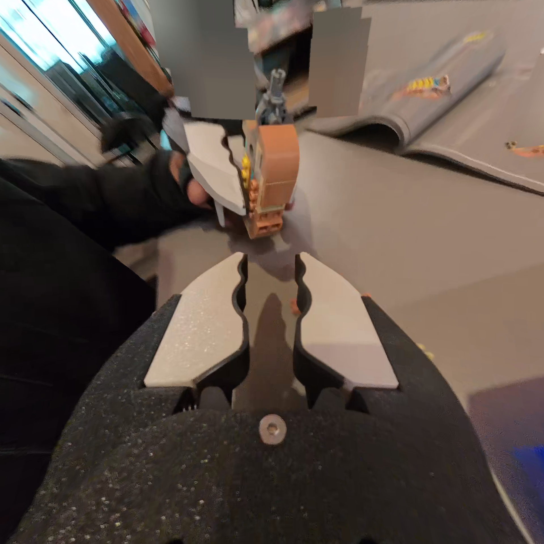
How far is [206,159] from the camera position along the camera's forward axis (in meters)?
0.138

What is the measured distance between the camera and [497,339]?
0.424 feet

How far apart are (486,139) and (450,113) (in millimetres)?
55

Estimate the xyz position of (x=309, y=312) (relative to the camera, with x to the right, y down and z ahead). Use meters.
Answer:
(0.014, 0.015, 0.086)

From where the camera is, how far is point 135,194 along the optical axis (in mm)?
307

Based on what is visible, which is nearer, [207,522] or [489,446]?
[207,522]

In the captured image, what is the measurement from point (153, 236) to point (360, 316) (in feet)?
1.168

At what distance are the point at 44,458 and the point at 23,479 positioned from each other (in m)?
0.012

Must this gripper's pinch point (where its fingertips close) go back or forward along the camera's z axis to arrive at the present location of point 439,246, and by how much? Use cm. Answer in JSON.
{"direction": "forward", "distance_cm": 2.6}

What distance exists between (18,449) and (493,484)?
229 millimetres

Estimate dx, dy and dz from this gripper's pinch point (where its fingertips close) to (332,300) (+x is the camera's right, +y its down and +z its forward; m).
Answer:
(0.024, 0.021, -0.053)

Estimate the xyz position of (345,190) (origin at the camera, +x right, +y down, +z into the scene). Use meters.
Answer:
(0.077, -0.085, 0.239)

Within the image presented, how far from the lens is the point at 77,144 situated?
109.83 inches

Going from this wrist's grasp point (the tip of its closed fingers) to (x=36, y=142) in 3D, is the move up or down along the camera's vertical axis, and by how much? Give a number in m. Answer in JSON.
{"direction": "up", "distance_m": 1.296}

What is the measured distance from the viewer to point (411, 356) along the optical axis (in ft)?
0.231

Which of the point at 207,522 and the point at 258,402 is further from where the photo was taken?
the point at 258,402

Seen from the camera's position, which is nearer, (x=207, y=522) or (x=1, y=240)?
(x=207, y=522)

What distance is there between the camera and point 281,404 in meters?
0.159

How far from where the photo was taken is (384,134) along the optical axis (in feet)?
0.844

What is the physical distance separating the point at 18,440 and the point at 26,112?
355.7cm

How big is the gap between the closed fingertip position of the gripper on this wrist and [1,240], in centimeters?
23.8

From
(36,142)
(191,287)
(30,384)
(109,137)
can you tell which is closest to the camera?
(191,287)

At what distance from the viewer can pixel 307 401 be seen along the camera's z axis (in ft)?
0.500

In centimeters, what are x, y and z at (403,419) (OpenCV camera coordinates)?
(3.2, 3.6, 5.5)

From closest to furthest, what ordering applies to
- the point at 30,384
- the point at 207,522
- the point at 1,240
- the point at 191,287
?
the point at 207,522
the point at 191,287
the point at 30,384
the point at 1,240

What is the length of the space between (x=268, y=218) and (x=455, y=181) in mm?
173

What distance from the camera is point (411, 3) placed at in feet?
1.323
